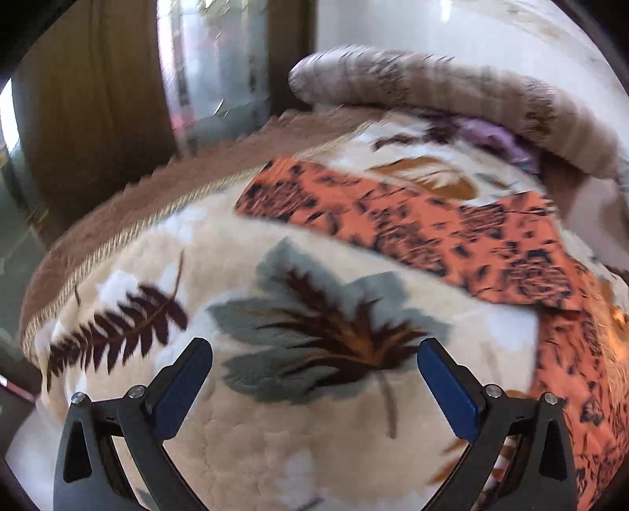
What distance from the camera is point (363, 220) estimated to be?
0.217 m

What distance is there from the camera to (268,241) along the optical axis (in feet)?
0.643

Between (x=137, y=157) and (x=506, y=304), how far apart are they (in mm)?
791

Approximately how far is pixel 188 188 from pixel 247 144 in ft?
0.441

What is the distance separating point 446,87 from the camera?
11.17 inches

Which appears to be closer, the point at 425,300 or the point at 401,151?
the point at 425,300

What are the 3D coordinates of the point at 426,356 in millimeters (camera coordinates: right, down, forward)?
(52, 40, 97)

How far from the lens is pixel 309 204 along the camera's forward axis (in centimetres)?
22.8

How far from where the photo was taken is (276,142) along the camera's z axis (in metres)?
0.333

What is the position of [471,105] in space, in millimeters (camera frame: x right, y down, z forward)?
(280, -290, 286)

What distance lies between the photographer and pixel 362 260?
19.4 centimetres

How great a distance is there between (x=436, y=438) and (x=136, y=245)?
285 millimetres

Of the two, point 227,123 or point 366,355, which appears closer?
point 366,355

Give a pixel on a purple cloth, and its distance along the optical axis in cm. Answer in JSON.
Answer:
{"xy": [495, 138], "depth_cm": 29.9}

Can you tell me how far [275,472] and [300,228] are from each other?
18.5cm

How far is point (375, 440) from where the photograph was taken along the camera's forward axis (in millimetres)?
108

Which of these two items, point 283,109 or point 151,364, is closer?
point 151,364

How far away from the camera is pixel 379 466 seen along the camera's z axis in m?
0.098
